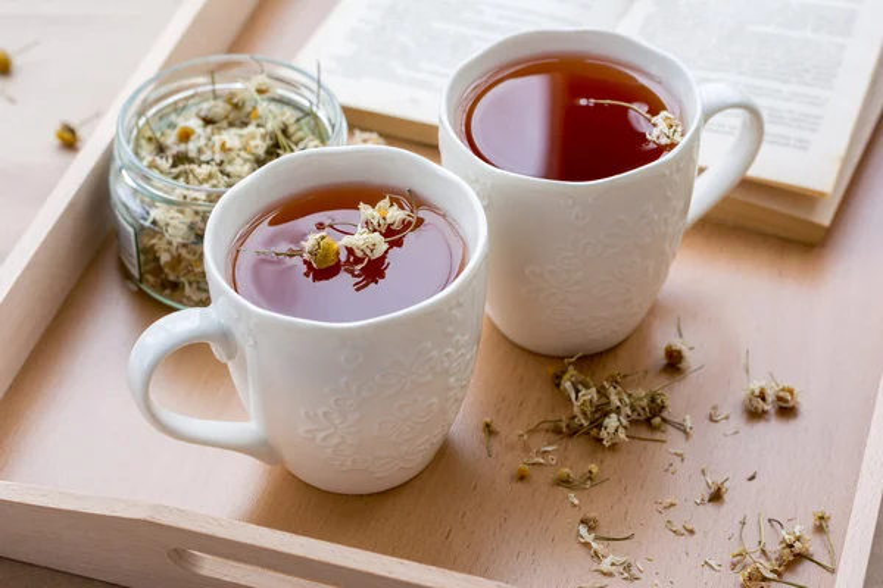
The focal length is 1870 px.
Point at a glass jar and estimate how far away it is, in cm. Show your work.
Location: (183, 205)
Endpoints: (127, 269), (262, 58)
Apparent size = √((262 − 127)² + (269 − 58)²) = 250 px
Real size ≈ 9.2 cm
Depth = focal length × real size ÷ apparent size = 1870 × 9.2 ÷ 250 = 68.8 cm
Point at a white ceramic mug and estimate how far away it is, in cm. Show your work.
Location: (320, 365)
Endpoints: (249, 453), (452, 174)
Apparent size = √((452 − 249)² + (453 − 174)²) = 345 px
Real size ≈ 10.8 cm
Depth = focal length × real size ÷ apparent size = 1870 × 10.8 ÷ 345 = 58.5 cm
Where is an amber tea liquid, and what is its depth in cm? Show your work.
Location: (345, 281)
Endpoints: (233, 263), (465, 255)
Apparent size = √((465 − 233)² + (263 − 255)²) = 232 px
Real size ≈ 7.3 cm
Depth = focal length × real size ÷ apparent size = 1870 × 7.3 ÷ 232 = 58.8 cm
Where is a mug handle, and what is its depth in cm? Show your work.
Location: (181, 424)
Endpoints: (155, 322), (270, 463)
Apparent size = √((270 − 155)² + (463 − 322)²) = 182 px
Real size ≈ 5.6 cm
Depth = focal length × real size ÷ apparent size = 1870 × 5.6 ÷ 182 = 57.5 cm
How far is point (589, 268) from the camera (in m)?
0.627
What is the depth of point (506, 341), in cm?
68.1
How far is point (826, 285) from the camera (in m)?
0.699
